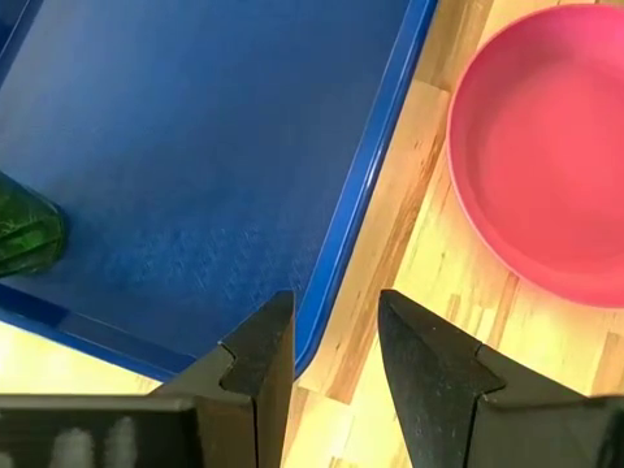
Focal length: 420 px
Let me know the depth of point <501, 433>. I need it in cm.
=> Its depth is about 5.4 cm.
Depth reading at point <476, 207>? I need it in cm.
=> Somewhere near 35.1 cm.
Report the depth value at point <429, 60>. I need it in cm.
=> 38.3 cm, roughly.
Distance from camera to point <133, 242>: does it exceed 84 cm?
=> No.
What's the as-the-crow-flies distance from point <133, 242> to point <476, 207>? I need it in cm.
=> Somewhere around 28.4 cm.
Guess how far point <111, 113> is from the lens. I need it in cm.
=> Somewhere near 35.3 cm.
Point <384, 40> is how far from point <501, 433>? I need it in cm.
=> I get 38.3 cm.
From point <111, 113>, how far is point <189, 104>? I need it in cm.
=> Looks like 6.6 cm.
